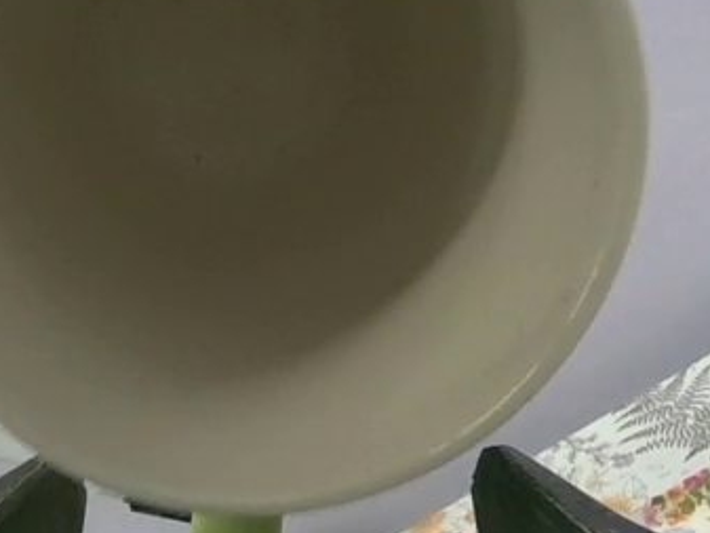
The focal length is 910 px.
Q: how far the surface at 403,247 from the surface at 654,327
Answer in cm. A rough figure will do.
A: Somewhere around 73cm.
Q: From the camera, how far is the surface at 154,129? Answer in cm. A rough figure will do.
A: Estimated at 14cm.
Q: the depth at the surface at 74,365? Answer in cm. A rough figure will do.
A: It's 11cm away.
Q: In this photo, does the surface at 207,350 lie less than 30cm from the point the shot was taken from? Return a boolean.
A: True
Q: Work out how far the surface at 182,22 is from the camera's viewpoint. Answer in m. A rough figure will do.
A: Close to 0.14m.
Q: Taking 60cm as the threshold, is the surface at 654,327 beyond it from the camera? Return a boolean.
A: True
